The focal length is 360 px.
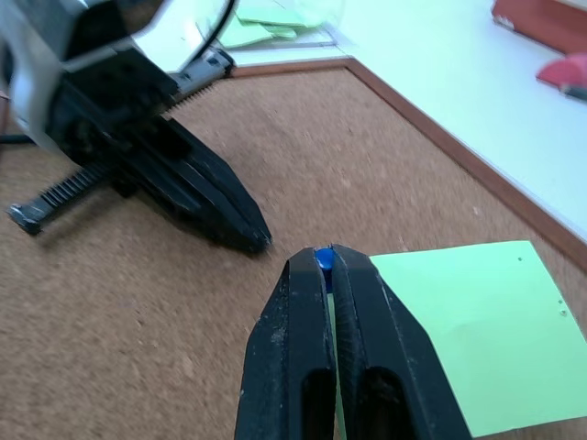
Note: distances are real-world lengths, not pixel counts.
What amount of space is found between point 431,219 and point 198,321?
130mm

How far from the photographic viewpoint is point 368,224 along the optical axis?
18.7cm

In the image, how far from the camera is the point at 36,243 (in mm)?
158

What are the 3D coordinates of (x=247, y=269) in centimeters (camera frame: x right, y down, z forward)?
(-1.8, 2.2, 15.9)

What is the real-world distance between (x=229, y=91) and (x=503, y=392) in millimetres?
251

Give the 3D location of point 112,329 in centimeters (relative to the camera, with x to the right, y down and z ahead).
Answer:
(-6.6, 4.1, 13.4)

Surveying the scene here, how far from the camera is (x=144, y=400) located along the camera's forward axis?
11.8 cm

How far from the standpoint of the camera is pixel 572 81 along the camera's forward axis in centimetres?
36.6

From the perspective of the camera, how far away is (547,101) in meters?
0.352

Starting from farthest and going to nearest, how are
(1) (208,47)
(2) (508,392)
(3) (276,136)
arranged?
(3) (276,136) > (1) (208,47) > (2) (508,392)

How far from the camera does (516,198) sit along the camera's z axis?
0.211 metres

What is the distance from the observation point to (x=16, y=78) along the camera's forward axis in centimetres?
14.8

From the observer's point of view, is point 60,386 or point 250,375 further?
point 60,386

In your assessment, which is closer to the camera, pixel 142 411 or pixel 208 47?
pixel 142 411

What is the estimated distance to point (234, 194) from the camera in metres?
0.159

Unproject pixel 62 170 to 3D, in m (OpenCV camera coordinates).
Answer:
(-0.122, -0.027, 0.193)

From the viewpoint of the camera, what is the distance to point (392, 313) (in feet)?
0.224

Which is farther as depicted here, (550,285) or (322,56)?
(322,56)

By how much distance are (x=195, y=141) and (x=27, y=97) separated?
6.9cm

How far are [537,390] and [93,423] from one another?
0.133m

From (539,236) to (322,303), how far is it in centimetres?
17.9

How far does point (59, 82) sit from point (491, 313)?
0.582ft

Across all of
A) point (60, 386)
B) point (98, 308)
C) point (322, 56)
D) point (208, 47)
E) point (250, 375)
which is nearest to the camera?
point (250, 375)
